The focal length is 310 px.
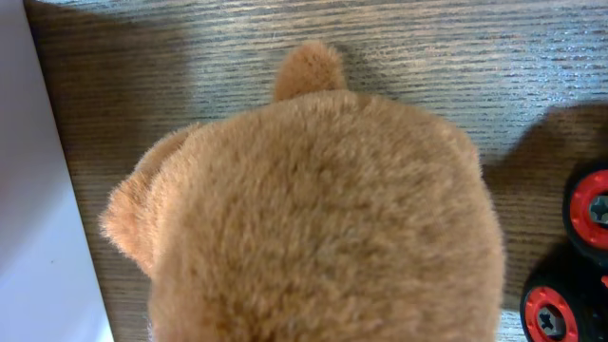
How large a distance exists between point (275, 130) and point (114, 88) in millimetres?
75

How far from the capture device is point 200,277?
0.178ft

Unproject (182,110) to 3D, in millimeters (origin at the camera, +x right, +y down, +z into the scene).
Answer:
(-41, -21, 107)

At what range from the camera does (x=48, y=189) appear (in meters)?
0.110

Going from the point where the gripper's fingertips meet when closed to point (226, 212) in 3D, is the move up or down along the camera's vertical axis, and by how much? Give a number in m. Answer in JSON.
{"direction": "up", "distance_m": 0.027}

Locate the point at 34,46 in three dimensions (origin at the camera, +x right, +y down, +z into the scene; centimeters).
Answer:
(-9.0, -4.2, 10.3)

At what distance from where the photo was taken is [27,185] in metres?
0.102

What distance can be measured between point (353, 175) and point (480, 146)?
2.50 inches

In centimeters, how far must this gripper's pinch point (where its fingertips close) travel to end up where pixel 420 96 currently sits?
6.9

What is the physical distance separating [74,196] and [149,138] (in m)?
0.043

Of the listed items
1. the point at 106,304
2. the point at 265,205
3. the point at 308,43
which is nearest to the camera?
the point at 265,205

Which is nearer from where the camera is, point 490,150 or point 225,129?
point 225,129

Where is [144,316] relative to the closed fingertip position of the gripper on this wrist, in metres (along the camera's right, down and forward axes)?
(-0.073, 0.034, 0.049)

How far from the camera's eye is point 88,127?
11.2 centimetres

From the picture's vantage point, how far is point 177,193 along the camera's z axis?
0.205ft

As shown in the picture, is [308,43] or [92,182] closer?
[308,43]

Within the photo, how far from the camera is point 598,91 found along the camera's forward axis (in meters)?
0.092

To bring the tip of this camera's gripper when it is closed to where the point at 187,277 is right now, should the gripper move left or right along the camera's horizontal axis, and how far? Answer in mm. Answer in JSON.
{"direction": "left", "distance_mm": 20}

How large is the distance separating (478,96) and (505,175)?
0.096 feet

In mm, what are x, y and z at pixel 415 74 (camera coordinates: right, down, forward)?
(35, -30, 95)

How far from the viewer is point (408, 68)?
3.74 inches

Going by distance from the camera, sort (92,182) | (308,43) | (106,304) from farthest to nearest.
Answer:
(106,304) → (92,182) → (308,43)

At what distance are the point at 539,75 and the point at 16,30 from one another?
6.40 inches

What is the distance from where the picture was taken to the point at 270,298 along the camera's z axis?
53 millimetres

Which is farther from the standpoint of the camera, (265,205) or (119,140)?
(119,140)

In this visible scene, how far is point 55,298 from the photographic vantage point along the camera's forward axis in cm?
11.5

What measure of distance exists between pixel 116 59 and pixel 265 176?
3.12 inches
